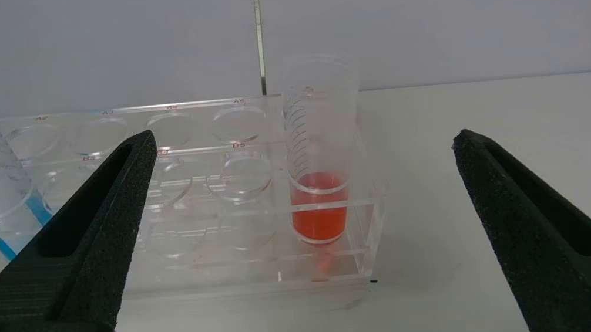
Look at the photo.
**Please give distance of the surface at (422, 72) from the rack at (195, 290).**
10 inches

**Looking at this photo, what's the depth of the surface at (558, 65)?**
14 inches

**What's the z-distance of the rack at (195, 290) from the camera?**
9 inches

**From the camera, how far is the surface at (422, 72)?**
14 inches

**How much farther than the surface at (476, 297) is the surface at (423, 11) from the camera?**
3 inches

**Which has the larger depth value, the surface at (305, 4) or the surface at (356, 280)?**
The surface at (305, 4)

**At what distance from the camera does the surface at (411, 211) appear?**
10 inches

